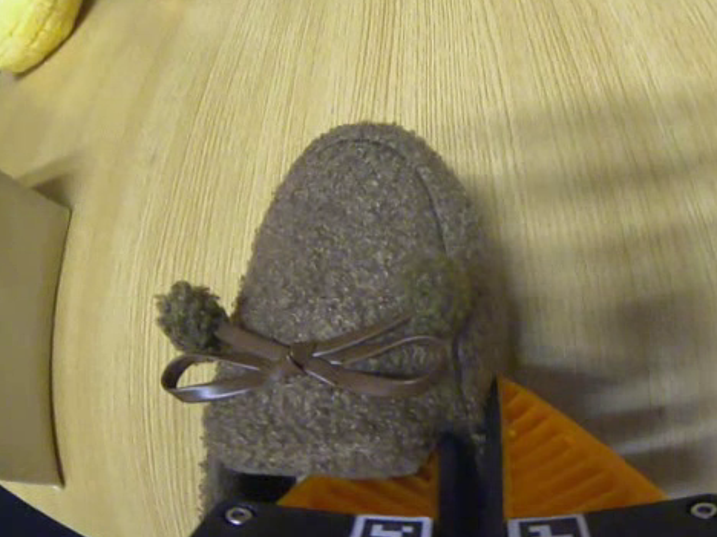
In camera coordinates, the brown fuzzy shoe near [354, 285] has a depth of 13.6cm.
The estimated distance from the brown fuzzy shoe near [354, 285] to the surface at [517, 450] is 6.4cm.
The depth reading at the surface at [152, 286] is 31.4cm.
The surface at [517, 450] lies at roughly 11.0cm from the camera.
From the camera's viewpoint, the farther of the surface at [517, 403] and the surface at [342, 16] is the surface at [342, 16].
